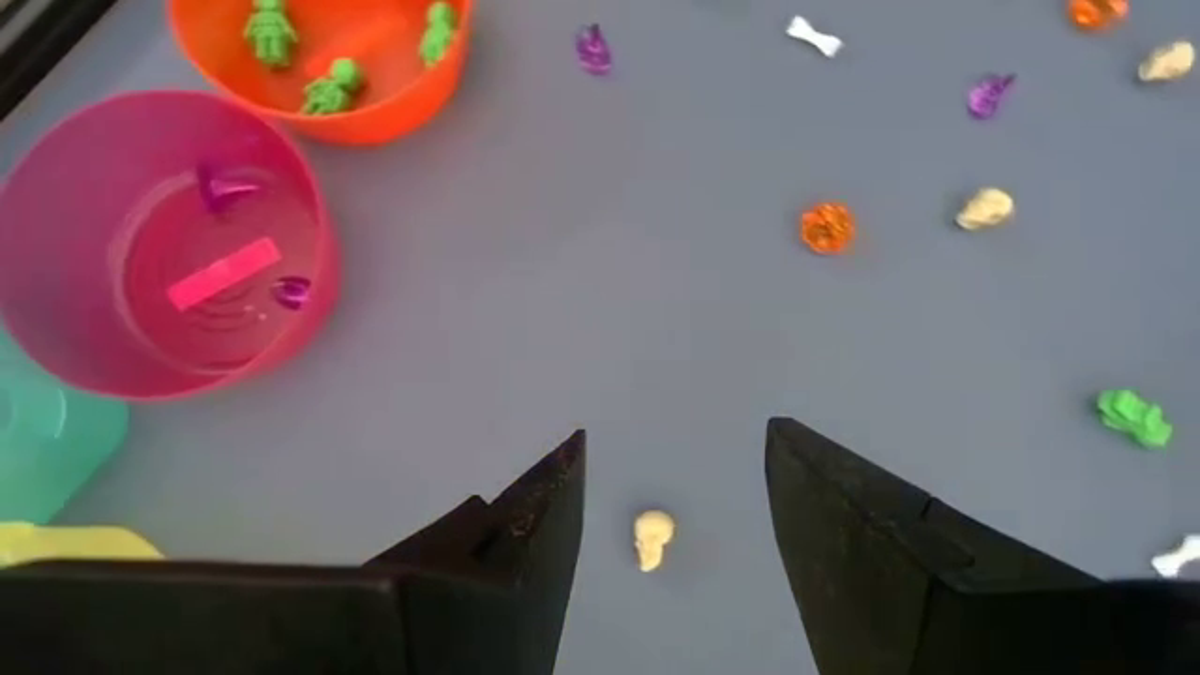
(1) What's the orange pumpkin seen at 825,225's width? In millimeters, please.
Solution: 25 millimeters
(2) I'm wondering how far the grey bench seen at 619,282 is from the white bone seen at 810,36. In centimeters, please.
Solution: 15 centimeters
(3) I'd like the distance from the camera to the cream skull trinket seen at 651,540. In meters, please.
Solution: 0.25 meters
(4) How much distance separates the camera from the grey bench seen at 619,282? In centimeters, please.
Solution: 27 centimeters
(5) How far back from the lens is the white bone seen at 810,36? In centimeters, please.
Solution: 29 centimeters
